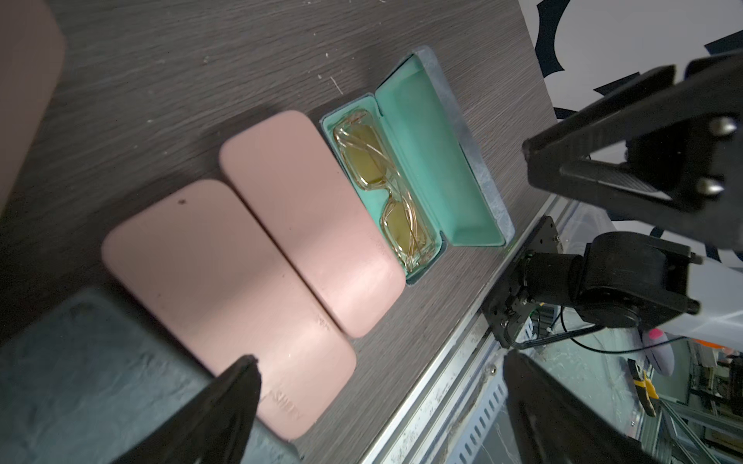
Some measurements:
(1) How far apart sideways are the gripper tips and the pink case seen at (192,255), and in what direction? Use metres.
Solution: Left: 0.104 m
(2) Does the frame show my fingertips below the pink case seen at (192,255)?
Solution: Yes
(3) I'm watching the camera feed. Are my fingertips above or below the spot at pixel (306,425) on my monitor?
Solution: Above
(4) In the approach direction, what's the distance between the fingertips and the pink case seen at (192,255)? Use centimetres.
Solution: Roughly 5.9 cm
